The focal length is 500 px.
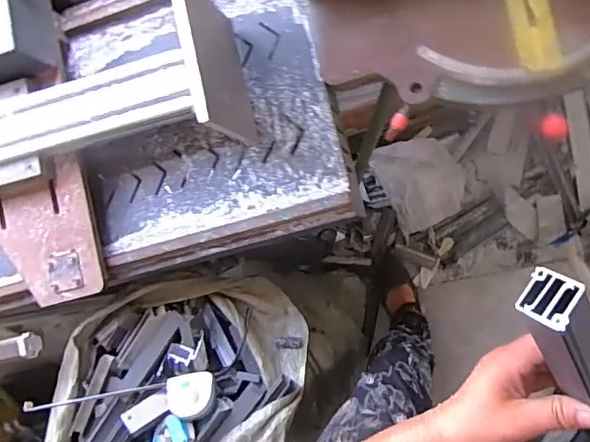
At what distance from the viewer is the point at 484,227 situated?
4.154ft

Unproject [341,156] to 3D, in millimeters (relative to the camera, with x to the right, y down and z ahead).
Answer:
(67, -89, 693)

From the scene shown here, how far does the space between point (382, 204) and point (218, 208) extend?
620mm

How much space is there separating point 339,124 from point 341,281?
2.288 feet

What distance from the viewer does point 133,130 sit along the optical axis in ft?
2.542

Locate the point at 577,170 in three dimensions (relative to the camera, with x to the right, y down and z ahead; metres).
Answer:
(0.703, -0.126, 1.168)

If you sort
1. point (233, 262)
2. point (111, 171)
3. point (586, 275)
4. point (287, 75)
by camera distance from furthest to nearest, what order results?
point (233, 262) → point (586, 275) → point (111, 171) → point (287, 75)

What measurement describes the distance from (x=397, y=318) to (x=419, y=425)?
35.64 inches

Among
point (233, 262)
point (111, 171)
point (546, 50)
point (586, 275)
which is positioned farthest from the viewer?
point (233, 262)

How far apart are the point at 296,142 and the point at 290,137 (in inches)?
0.47

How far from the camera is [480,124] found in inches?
46.52

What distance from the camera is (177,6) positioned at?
0.579m

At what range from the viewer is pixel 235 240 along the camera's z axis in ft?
2.392

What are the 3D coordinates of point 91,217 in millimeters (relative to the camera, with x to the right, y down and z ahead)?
(-282, -6, 762)

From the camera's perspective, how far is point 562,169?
117.4cm

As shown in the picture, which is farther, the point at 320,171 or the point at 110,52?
the point at 110,52

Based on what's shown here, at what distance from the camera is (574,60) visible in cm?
58.5

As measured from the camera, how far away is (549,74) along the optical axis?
23.25 inches

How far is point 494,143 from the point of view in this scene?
1.179 meters

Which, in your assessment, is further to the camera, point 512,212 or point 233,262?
point 233,262

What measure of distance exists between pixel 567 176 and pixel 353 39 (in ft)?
2.603

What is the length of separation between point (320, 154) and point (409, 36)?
19.9 centimetres

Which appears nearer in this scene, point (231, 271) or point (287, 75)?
point (287, 75)
